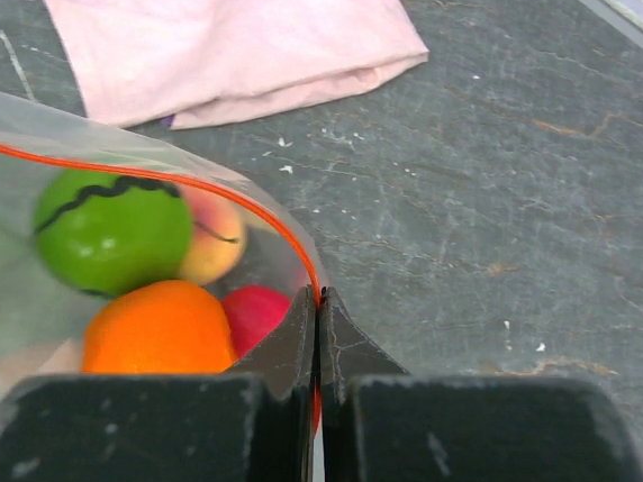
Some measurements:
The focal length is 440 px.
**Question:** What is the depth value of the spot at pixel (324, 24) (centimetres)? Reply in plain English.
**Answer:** About 38.8 centimeters from the camera.

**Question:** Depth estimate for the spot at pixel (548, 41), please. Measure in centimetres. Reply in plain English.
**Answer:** The spot at pixel (548, 41) sits about 48.3 centimeters away.

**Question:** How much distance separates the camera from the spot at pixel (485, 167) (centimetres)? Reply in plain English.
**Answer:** 44.8 centimeters or so.

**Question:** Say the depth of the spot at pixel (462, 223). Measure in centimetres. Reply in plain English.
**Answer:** 43.6 centimeters from the camera.

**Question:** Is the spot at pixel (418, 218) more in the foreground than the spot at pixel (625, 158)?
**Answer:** Yes.

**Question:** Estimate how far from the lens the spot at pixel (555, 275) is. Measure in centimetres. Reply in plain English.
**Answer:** Close to 45.8 centimeters.

